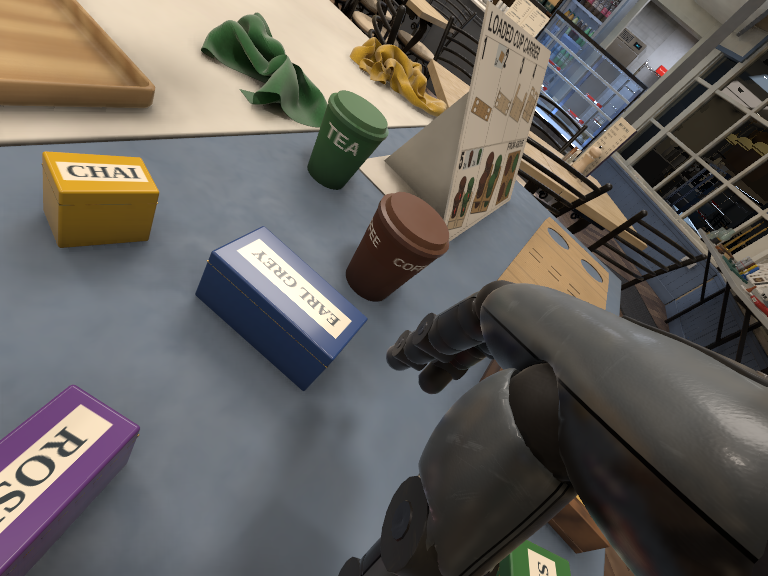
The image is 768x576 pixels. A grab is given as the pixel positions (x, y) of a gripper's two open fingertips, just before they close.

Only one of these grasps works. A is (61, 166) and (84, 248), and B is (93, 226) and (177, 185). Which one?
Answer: A

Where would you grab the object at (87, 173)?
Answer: [[28, 212], [161, 204]]

